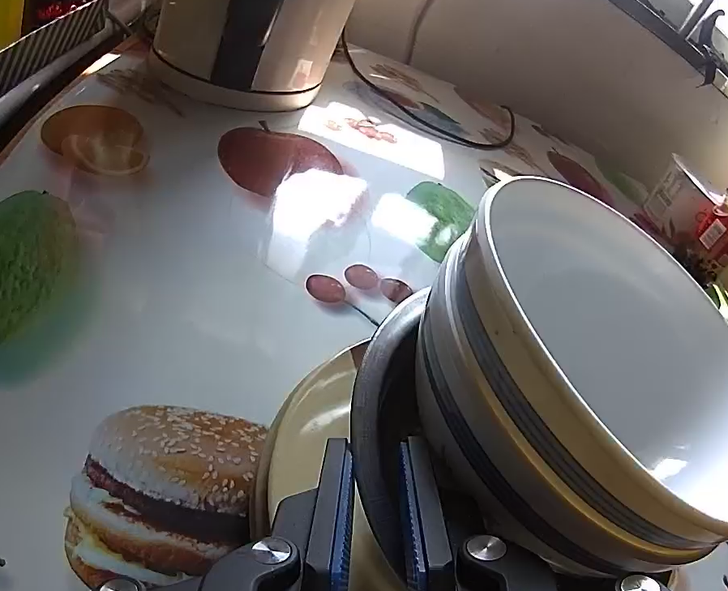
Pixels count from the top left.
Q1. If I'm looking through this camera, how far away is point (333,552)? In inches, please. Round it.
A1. Approx. 3 in

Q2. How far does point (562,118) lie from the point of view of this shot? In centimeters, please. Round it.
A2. Approx. 62 cm

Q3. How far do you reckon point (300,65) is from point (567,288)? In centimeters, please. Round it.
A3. Approx. 27 cm

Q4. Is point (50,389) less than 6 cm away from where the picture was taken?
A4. No

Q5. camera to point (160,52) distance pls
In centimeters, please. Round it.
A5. Approx. 31 cm

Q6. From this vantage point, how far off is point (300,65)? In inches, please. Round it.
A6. Approx. 13 in

